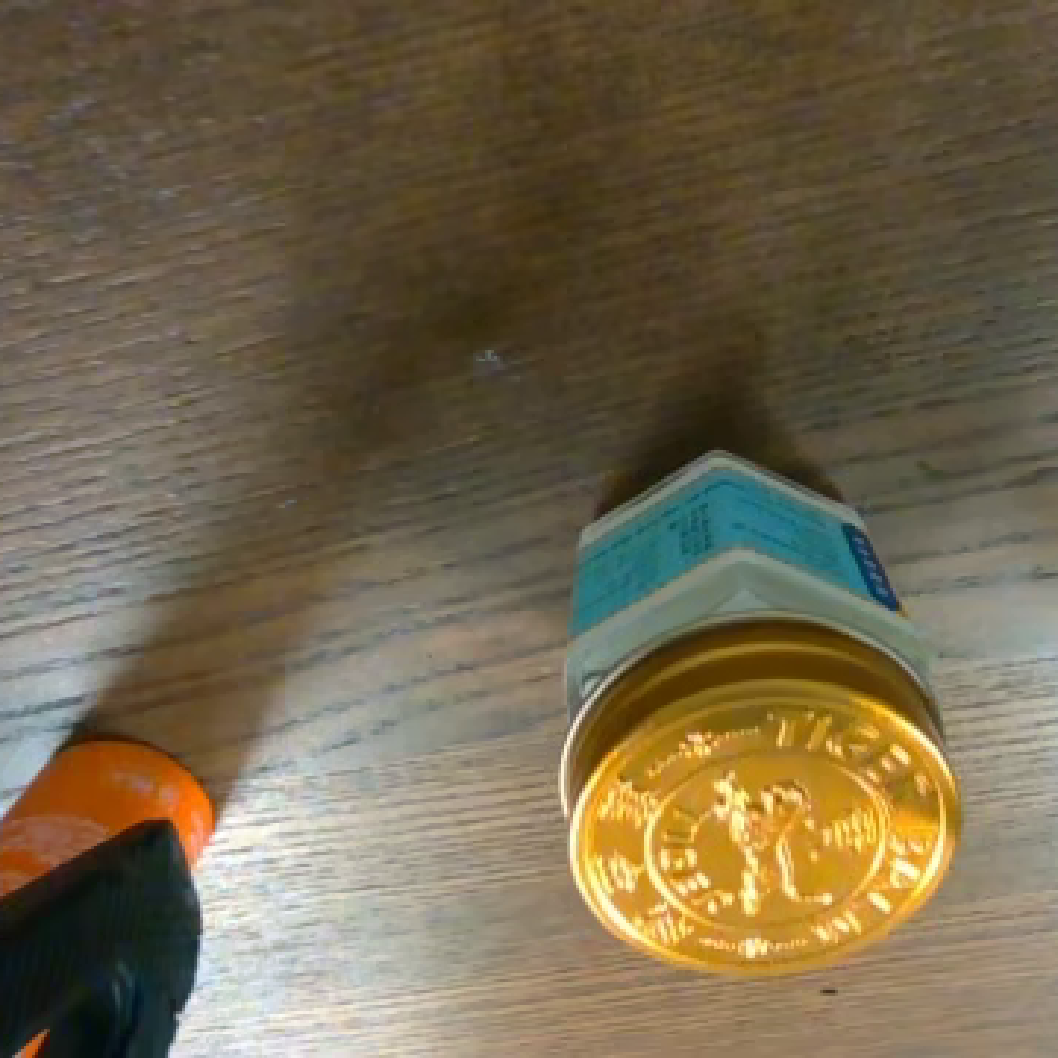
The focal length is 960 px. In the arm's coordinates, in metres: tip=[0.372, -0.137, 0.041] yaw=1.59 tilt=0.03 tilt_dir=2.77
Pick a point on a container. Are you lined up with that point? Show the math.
Container: pixel (762, 806)
Where the gripper would land: (657, 868)
Offset right in the picture ≈ 0.010 m
Offset up in the picture ≈ 0.009 m
Picture right, in the arm's axes = (cos(yaw), sin(yaw)) = (cos(1.59), sin(1.59)) = (-0.019, 1.000)
Picture up, in the arm's axes = (-sin(yaw), cos(yaw)) = (-1.000, -0.019)
Move = offset right × picture right + offset up × picture up = 0.010 × (-0.019, 1.000) + 0.009 × (-1.000, -0.019) = (-0.009, 0.010) m
Goal = tip + move = (0.372, -0.137) + (-0.009, 0.010) = (0.363, -0.127) m
Length of the move = √((-0.009)² + 0.010²) = 0.013 m
Lined up (within 0.02 m)? 0.013 < 0.02, so yes
